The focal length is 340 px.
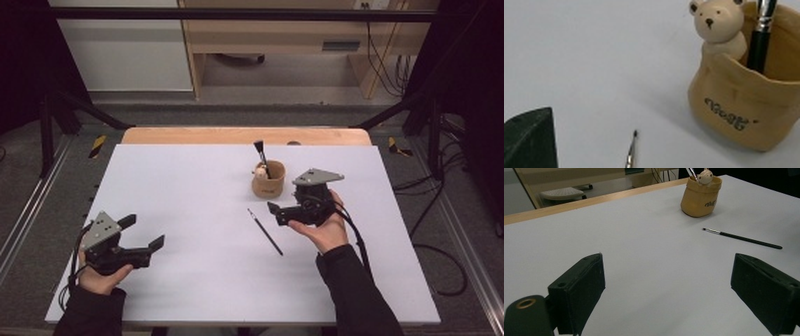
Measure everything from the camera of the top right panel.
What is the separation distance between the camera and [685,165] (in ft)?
0.77

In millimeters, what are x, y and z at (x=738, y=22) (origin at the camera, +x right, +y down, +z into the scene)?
(48, -34, 187)

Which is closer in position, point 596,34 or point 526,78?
point 526,78

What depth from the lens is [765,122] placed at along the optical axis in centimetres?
20.9

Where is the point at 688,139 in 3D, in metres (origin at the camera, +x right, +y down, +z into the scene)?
(0.027, 0.041, 0.249)

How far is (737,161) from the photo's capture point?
23.6 cm

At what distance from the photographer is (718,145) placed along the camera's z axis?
0.802 ft

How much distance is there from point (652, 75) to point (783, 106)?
12.4 cm

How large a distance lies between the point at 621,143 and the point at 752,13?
13.1 cm

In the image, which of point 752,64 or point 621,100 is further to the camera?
point 621,100

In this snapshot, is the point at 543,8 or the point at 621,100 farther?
the point at 543,8

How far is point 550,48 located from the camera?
31.9cm

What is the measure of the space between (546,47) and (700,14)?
0.18m

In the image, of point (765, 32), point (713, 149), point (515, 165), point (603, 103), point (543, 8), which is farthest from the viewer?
point (543, 8)

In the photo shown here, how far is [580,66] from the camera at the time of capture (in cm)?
30.2

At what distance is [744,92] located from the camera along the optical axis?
0.20 meters

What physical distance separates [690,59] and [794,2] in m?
0.14

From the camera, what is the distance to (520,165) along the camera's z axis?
0.07 meters

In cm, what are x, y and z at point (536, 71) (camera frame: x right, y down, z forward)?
(-10.2, -1.1, 30.0)

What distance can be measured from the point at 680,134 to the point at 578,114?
0.08 meters

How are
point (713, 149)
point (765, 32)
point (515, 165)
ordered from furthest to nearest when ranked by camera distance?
point (713, 149), point (765, 32), point (515, 165)

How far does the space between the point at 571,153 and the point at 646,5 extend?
181 millimetres

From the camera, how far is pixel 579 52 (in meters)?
0.31
